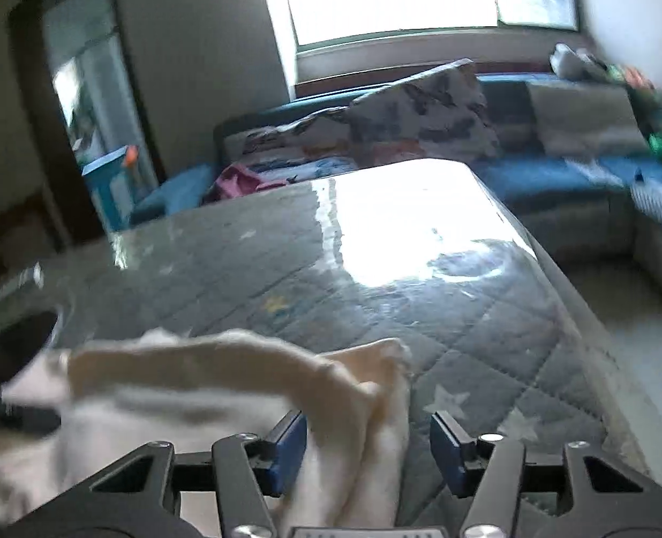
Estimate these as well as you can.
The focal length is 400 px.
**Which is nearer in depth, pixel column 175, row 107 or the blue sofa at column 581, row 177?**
the blue sofa at column 581, row 177

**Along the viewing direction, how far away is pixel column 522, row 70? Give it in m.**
approx. 2.033m

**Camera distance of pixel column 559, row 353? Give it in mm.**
approx. 196mm

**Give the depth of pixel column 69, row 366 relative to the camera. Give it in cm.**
approx. 23.0cm

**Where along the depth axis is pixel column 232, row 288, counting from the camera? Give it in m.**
approx. 0.335m

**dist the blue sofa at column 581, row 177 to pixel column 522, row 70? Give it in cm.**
approx. 117.6cm

